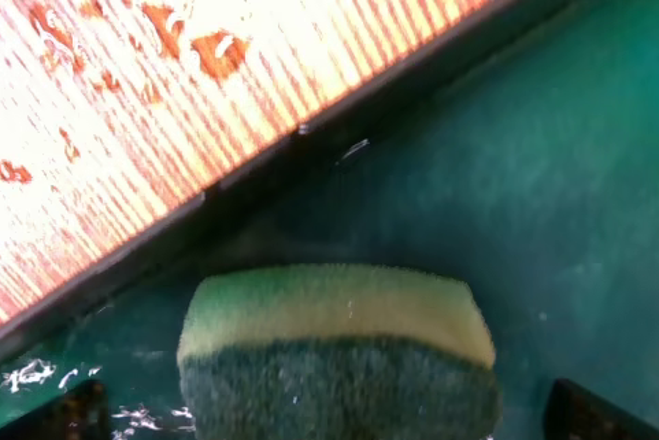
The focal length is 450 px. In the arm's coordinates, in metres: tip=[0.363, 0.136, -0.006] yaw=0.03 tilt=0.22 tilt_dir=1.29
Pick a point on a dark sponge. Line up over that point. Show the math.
Dark sponge: pixel (341, 416)
Where the gripper would land: (323, 405)
Offset right in the image ~ 0.001 m
Offset up in the image ~ 0.012 m (measured in the arm's xy plane; from this camera angle, the point appears below the landing spot)
Image right, in the arm's axes = (cos(yaw), sin(yaw)) = (cos(0.03), sin(0.03)) = (1.000, 0.030)
Image up, in the arm's axes = (-sin(yaw), cos(yaw)) = (-0.030, 1.000)
Move = offset right * image right + offset up * image up = 0.001 * (1.000, 0.030) + 0.012 * (-0.030, 1.000) = (0.001, 0.012) m
Goal = tip + move = (0.363, 0.136) + (0.001, 0.012) = (0.364, 0.148) m
Distance to move = sqrt(0.001**2 + 0.012**2) = 0.012 m
Lined up already (within 0.02 m)? 0.012 < 0.02, so yes
